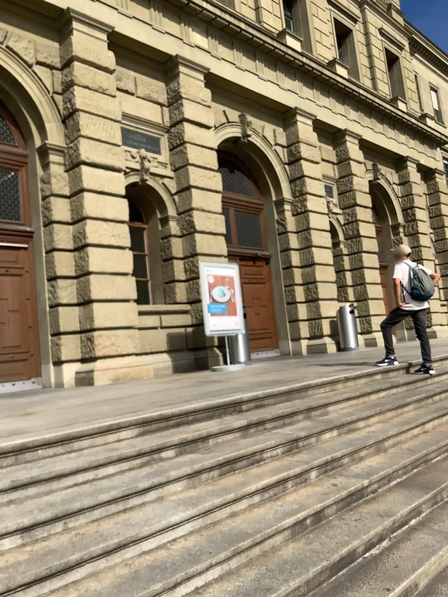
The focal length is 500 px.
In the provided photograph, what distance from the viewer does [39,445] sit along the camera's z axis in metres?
3.30

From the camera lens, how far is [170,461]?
3291 mm

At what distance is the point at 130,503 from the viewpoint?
287 centimetres

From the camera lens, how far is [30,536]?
2.47 m

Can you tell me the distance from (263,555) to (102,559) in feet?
2.89

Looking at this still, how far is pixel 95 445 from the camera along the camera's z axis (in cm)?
342

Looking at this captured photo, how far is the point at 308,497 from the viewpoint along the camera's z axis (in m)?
3.37

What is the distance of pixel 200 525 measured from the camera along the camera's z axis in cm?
285

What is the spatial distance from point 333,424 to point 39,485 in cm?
264

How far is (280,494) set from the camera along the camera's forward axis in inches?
132

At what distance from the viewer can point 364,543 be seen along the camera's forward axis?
9.71 feet

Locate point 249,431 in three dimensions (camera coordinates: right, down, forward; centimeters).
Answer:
(22, 115, 413)

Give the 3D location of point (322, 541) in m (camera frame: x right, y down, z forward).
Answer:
(0.58, 1.46, 2.94)

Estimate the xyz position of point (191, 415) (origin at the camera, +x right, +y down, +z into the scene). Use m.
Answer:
(-0.27, 1.03, 4.22)
